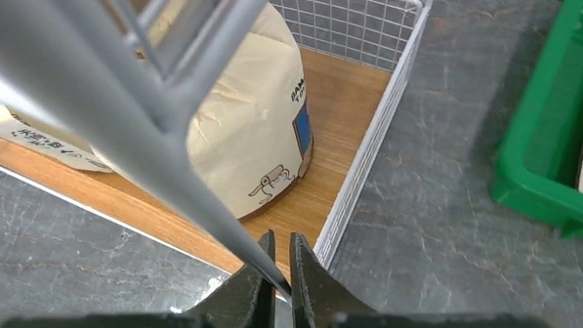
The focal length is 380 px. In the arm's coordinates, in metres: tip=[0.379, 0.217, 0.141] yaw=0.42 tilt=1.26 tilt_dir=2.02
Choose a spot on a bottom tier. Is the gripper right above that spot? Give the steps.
Bottom tier: pixel (345, 90)
Going straight down, the gripper lands at: (305, 288)
Offset right in the image: about 0.037 m
Offset up in the image: about 0.156 m
Image right, in the arm's axes = (cos(yaw), sin(yaw)) = (cos(0.42), sin(0.42)) = (0.913, 0.408)
Image up, in the arm's axes = (-sin(yaw), cos(yaw)) = (-0.408, 0.913)
Move = offset right * image right + offset up * image up = 0.037 * (0.913, 0.408) + 0.156 * (-0.408, 0.913) = (-0.030, 0.158) m
Goal = tip + move = (0.379, 0.217) + (-0.030, 0.158) = (0.349, 0.375) m
Distance to move = sqrt((-0.030)^2 + 0.158^2) = 0.161 m
Lined up (within 0.02 m)? 0.161 >= 0.02, so no
